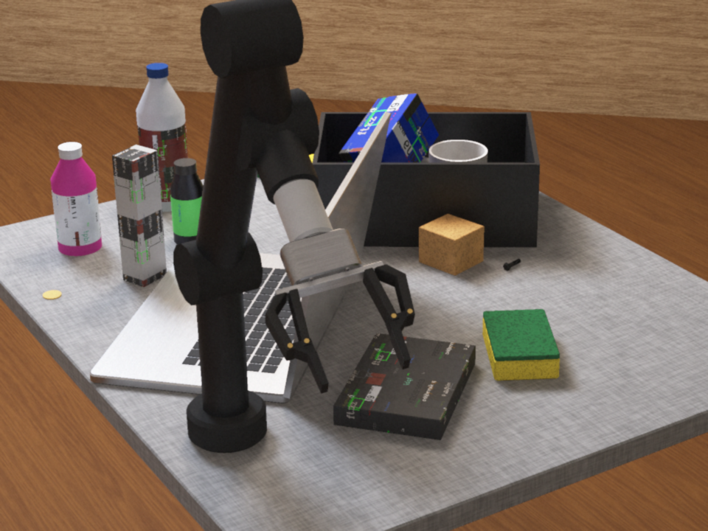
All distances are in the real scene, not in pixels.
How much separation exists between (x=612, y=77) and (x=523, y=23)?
315mm

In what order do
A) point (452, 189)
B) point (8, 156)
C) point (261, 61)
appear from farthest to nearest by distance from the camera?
point (8, 156) > point (452, 189) > point (261, 61)

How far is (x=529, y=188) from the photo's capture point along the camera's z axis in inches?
79.46

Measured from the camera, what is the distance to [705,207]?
4023 mm

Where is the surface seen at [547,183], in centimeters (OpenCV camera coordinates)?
(53.1, -22.6, 418.8)

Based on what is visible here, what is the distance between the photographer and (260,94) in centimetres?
137.2

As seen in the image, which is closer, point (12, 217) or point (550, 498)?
point (550, 498)

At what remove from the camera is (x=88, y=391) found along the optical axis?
1.762 metres

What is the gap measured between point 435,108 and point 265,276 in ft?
9.361

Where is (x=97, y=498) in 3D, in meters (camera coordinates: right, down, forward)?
(-0.480, 0.435, 2.857)

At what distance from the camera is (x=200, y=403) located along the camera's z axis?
1635 mm

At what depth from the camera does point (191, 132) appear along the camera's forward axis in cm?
458.4

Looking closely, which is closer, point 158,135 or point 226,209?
point 226,209

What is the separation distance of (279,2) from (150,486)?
5.601 ft

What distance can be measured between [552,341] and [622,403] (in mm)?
115

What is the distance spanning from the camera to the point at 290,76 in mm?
4825

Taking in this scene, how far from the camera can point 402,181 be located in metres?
2.022
